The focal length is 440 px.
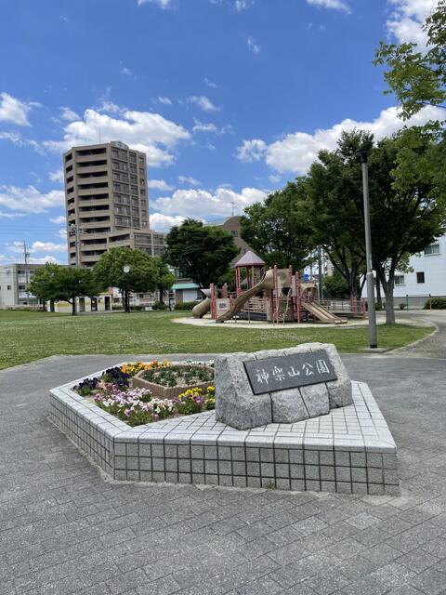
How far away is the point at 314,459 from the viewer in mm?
3566

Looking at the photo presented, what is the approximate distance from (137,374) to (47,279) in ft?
150

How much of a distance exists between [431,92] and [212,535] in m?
10.6

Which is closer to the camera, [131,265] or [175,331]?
[175,331]

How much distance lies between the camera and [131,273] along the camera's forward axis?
164ft

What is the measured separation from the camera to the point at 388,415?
5.75m

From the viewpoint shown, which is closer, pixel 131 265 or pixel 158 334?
pixel 158 334

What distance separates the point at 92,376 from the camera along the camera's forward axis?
6.96m

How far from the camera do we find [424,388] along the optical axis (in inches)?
287

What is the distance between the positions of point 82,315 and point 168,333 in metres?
30.1

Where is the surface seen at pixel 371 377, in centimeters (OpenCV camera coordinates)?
(282, 153, 836)

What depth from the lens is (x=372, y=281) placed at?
42.0 ft

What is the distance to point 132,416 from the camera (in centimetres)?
454

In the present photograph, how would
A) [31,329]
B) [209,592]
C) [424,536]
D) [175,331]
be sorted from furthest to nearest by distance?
1. [31,329]
2. [175,331]
3. [424,536]
4. [209,592]

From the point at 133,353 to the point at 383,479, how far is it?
35.5 ft

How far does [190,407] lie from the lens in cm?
488

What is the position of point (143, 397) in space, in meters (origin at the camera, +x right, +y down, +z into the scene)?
(-0.99, 1.25, 5.50)

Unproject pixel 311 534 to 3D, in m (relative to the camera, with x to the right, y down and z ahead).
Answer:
(0.60, 1.60, 2.96)

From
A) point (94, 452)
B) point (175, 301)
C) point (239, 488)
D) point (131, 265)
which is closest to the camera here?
point (239, 488)

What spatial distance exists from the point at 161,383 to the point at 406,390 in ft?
13.0

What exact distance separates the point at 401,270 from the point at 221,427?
39.4 meters

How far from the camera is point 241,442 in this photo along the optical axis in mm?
3703

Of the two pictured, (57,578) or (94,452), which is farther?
(94,452)
